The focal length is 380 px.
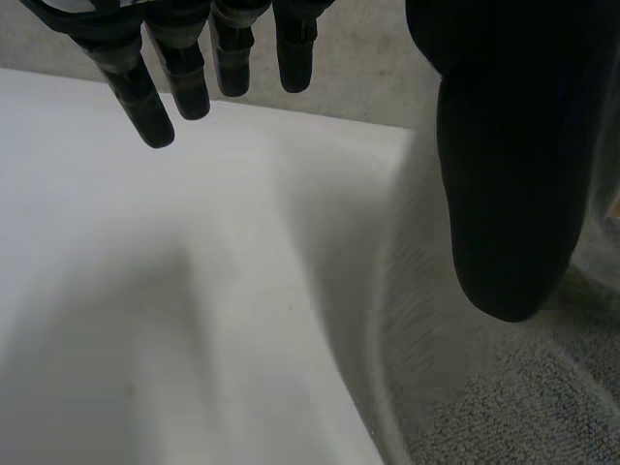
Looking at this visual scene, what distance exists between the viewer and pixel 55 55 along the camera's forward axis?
565 mm

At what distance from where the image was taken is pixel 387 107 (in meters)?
0.836

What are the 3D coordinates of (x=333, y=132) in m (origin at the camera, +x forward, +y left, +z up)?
(0.710, -0.043, 0.193)

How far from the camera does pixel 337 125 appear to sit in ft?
2.466

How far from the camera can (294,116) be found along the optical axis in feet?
2.380

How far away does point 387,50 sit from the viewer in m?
0.765

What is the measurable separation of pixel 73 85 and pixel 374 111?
56.2cm

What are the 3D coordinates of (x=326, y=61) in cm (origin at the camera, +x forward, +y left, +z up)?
(72.8, -3.1, 33.5)

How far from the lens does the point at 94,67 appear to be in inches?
23.13

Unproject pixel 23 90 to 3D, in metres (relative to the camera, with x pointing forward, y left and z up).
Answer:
(0.505, 0.385, 0.195)

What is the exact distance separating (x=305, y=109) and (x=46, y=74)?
1.431 feet

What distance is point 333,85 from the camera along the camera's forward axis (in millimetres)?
760

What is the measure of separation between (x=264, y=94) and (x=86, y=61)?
11.51 inches

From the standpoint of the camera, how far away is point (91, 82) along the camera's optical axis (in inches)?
23.38

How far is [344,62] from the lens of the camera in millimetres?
743
